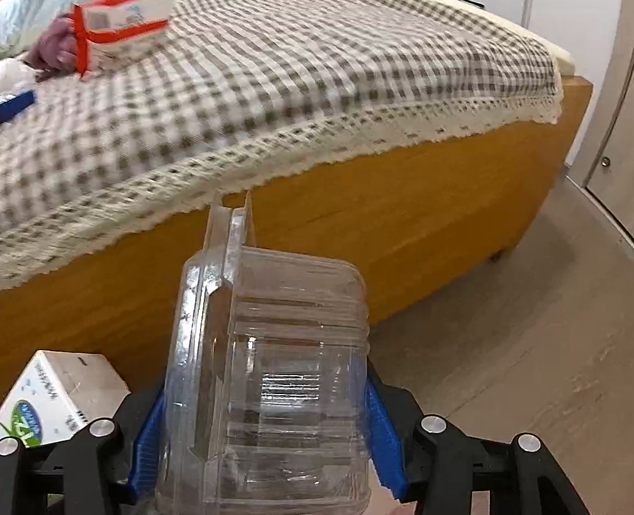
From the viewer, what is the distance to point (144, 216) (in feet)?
0.59

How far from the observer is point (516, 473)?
57mm

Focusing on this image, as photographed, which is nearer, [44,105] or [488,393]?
[44,105]

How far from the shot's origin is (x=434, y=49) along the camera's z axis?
24.9cm

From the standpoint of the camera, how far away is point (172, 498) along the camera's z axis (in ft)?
0.22

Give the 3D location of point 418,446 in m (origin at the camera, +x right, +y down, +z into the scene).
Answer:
(0.026, 0.046, 0.073)

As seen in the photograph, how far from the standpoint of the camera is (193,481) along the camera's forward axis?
2.77 inches

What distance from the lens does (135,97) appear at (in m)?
0.19

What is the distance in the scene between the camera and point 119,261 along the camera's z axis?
7.42 inches

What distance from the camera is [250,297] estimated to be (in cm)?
9.4

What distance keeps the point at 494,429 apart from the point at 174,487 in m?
0.57

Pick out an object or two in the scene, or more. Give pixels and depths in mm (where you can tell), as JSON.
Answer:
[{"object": "red-and-white carton", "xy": [120, 28], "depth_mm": 214}, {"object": "small blue box", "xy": [9, 108], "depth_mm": 184}, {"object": "bed", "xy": [326, 220], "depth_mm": 268}, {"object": "clear plastic clamshell box", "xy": [271, 387]}]

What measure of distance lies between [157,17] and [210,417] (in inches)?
13.30

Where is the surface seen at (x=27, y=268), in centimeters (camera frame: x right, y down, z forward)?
(-17.1, 0.5, 15.2)

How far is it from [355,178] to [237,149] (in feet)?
0.32

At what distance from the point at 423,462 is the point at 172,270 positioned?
198 mm

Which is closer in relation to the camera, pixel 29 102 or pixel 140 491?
pixel 140 491

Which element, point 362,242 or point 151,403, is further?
point 362,242
